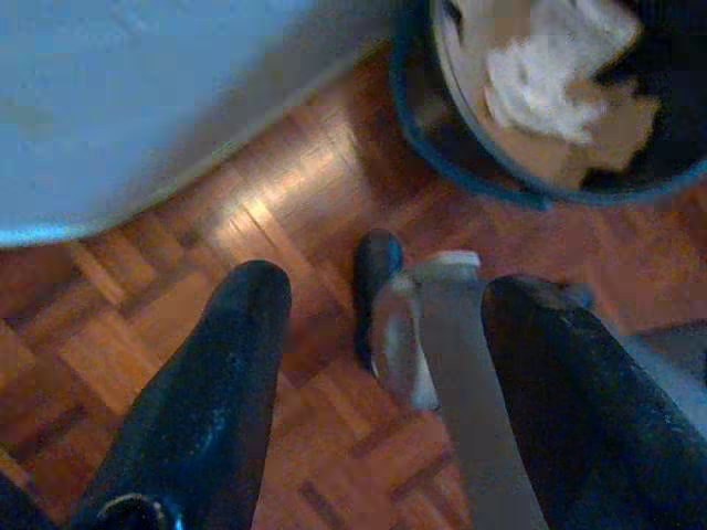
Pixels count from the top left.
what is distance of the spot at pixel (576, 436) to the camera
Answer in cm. 6.5
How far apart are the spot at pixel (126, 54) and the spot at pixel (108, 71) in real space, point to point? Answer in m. 0.015
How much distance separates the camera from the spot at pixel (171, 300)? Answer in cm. 57.8
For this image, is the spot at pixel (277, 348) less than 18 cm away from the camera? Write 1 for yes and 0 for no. 1
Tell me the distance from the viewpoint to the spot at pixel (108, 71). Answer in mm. 267
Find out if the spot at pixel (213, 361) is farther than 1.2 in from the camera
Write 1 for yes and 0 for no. 1
